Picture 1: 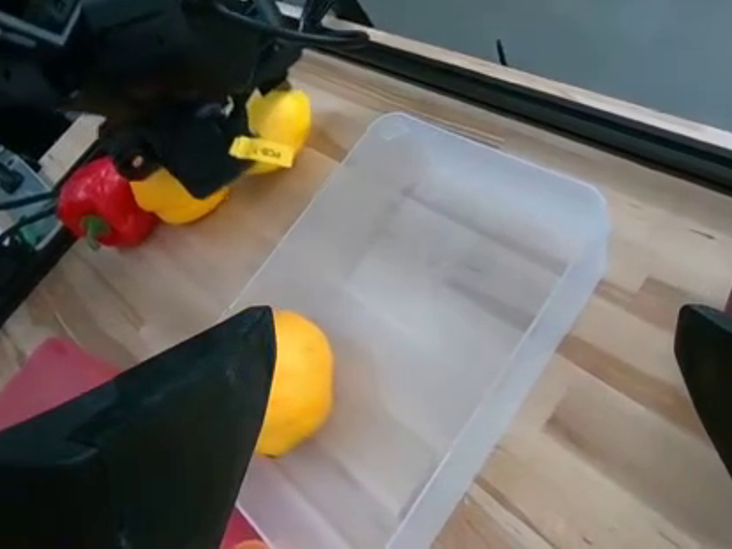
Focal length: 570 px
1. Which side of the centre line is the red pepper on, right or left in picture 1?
left
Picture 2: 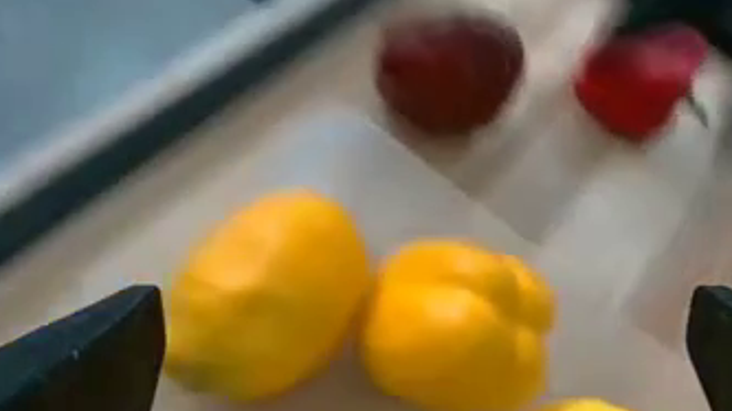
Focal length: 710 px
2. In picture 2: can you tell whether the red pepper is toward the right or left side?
right
